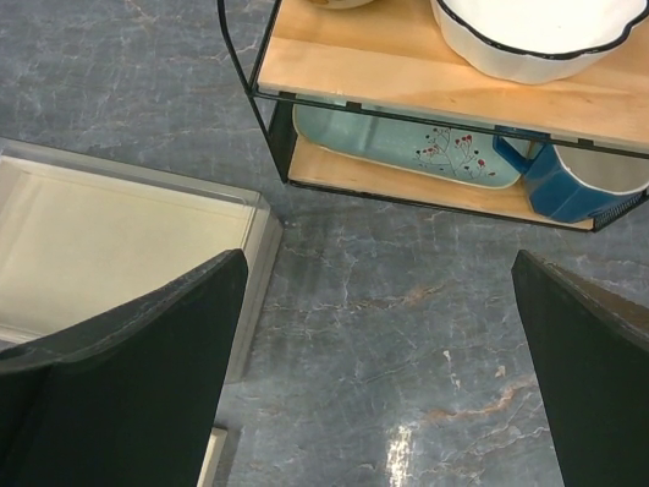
Fingers closer to the teal plate near (388, 138) or the blue mug near (571, 181)? -> the blue mug
